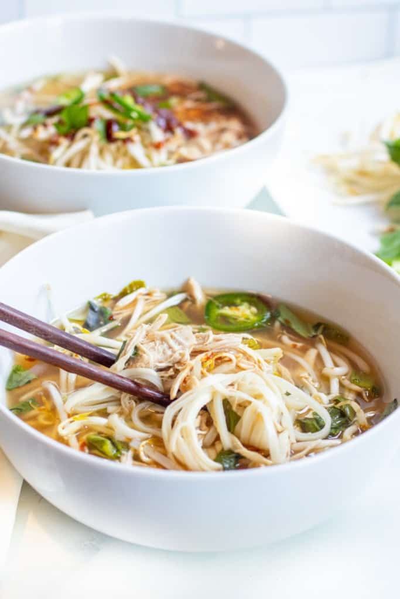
Judging by eye, point 306,202 is sixty-nine centimetres from the camera.
The camera's distance to the green chili slice @ 236,312 comes out to fifty-six centimetres.
The distance from the camera to point 84,291 is fifty-six centimetres.
